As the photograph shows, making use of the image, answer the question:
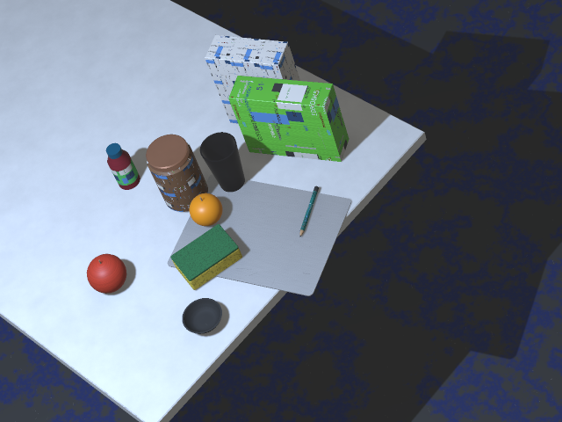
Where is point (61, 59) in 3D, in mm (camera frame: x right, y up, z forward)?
(-481, 333, 3118)

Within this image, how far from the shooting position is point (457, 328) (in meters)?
3.260

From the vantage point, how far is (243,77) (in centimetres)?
273.0

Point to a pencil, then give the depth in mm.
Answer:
[309,210], 2708 mm

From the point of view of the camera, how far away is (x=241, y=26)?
398.8cm

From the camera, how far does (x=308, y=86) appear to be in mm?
2679

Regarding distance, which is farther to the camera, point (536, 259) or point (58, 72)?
point (536, 259)

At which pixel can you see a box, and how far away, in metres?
(290, 118), 2.703 metres

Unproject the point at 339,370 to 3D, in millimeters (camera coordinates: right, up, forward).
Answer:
(134, -366, 3264)

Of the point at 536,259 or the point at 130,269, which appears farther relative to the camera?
the point at 536,259

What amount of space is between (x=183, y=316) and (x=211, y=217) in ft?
0.694

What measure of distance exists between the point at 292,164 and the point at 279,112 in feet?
0.466

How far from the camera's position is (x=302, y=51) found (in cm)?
388.0

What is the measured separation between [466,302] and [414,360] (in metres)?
0.190

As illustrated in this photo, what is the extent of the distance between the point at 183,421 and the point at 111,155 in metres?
0.784

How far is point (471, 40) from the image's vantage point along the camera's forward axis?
376.5cm

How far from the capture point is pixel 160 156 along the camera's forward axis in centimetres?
269.1

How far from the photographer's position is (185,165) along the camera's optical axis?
2.689 meters

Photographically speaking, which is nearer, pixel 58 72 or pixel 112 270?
pixel 112 270
